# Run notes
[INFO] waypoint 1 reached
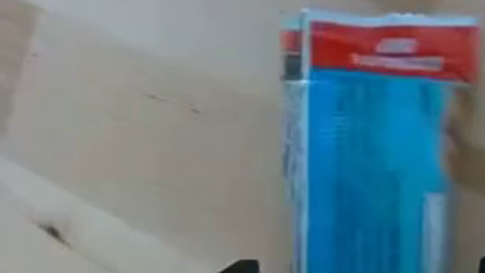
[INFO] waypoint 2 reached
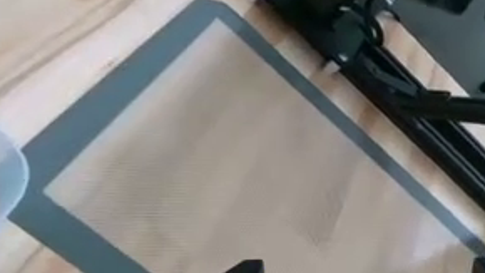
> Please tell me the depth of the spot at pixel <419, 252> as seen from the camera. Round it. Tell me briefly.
Looks like 0.50m.
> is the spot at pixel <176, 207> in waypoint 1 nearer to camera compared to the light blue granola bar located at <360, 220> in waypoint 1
No
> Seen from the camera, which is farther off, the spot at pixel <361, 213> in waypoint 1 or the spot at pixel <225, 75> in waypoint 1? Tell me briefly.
The spot at pixel <225, 75> in waypoint 1.
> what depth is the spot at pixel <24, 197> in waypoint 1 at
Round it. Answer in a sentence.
It's about 0.16m away.
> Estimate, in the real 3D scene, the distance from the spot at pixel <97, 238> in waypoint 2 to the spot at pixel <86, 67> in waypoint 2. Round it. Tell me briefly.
~0.13m
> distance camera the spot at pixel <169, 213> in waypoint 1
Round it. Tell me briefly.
0.14m or so.
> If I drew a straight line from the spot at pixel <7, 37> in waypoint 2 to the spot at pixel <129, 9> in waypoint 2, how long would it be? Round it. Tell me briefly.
roughly 0.11m
